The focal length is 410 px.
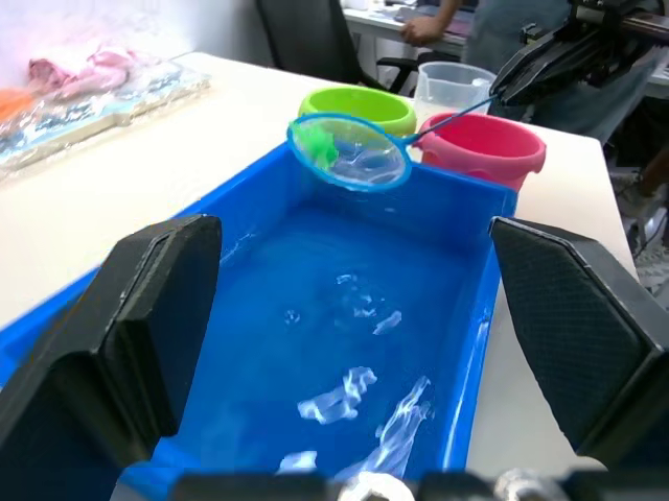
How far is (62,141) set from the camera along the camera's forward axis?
488 millimetres

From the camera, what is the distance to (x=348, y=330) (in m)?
0.27

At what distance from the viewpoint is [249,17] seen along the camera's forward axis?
0.94 metres

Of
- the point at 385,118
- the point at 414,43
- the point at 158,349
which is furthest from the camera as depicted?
the point at 414,43

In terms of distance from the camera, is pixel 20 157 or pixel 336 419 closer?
pixel 336 419

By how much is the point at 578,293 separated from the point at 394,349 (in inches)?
7.93

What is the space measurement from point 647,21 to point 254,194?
0.29m

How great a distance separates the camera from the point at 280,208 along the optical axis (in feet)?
1.15

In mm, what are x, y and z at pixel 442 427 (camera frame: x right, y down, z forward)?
(46, 75, 173)

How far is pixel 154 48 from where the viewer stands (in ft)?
2.48

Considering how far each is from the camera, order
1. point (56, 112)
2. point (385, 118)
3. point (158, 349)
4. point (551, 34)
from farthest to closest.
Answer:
point (56, 112) → point (385, 118) → point (551, 34) → point (158, 349)

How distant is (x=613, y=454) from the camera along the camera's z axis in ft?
0.21

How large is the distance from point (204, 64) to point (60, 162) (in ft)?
1.40

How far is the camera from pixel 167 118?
0.58 m

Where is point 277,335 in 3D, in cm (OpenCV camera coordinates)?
(-3.6, 5.6, 26.8)

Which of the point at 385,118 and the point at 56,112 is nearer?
the point at 385,118

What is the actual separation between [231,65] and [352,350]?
0.73 m

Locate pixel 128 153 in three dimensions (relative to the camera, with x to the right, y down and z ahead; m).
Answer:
(-0.245, -0.115, 0.491)

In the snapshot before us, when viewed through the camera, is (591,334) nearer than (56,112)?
Yes

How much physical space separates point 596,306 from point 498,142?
0.32 m

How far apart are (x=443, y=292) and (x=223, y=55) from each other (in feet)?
2.70

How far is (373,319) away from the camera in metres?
0.28

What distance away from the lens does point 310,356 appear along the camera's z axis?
0.26 m
